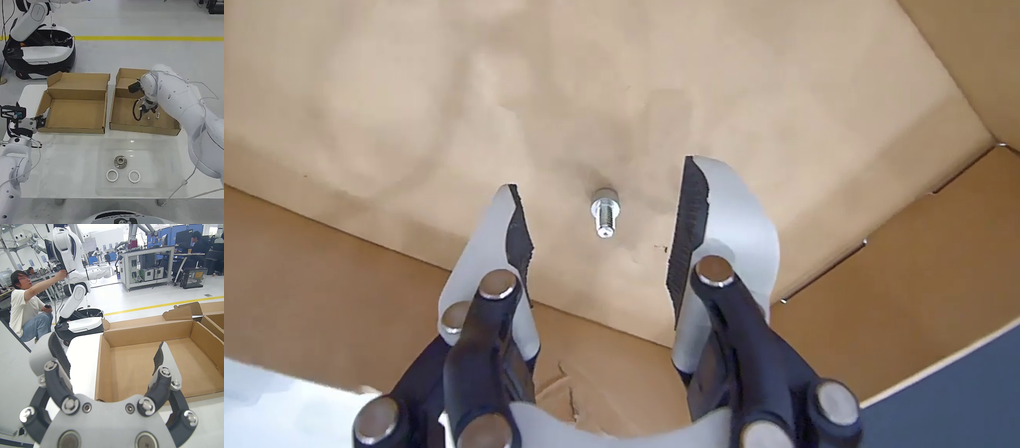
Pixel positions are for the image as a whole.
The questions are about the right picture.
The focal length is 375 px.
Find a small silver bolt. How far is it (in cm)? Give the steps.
Pixel: (602, 215)
Edge pixels: (605, 188), (605, 238)
Size in the image = 238 - 188 = 50 px
Physical size ~ 2.1 cm
Depth = focal length * physical size / size in the image = 375 * 2.1 / 50 = 15.8 cm
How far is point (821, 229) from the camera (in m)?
0.183
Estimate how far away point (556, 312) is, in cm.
20.5
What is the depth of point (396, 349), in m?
0.143
